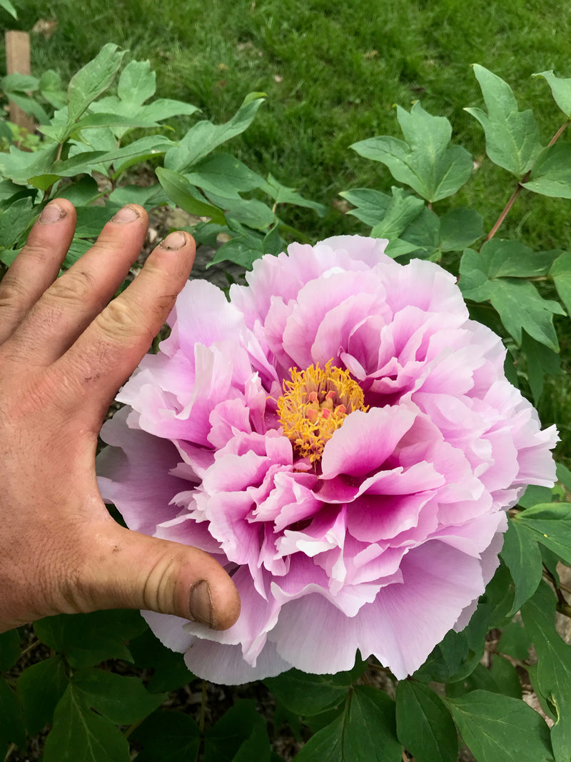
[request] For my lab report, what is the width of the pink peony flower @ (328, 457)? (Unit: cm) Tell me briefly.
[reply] Something like 18.4 cm.
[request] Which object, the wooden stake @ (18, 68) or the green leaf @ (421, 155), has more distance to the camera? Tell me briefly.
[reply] the wooden stake
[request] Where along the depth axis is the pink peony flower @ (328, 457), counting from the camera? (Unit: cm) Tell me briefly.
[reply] 37.4 cm from the camera.
